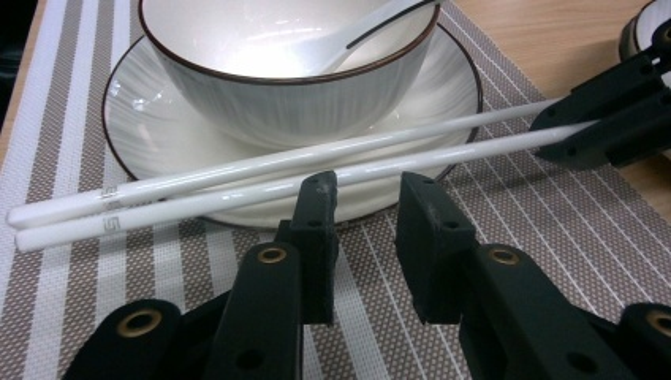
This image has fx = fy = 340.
How far off is the chopsticks at (258, 165) from pixel (13, 168)?
[A] 0.73 m
[B] 0.42 m
[C] 0.25 m
[D] 0.14 m
Answer: [D]
Find the depth of the chopsticks at (258, 165).
[A] 0.25 m
[B] 0.52 m
[C] 0.12 m
Answer: [C]
Compared to pixel (380, 106), how much farther from the lens is pixel (13, 168)?
[A] 0.09 m
[B] 0.04 m
[C] 0.02 m
[D] 0.01 m
Answer: [B]
For my depth test, please say which of pixel (178, 222) and pixel (291, 238) is the farther object.
[A] pixel (291, 238)
[B] pixel (178, 222)
Answer: [B]
Measure the straight-line distance from pixel (291, 238) to pixel (255, 100).
[A] 0.02 m
[B] 0.05 m
[C] 0.03 m
[D] 0.10 m
Answer: [B]
Now determine: pixel (171, 22) or pixel (255, 100), which is farther from the camera?
[A] pixel (171, 22)
[B] pixel (255, 100)
Answer: [A]
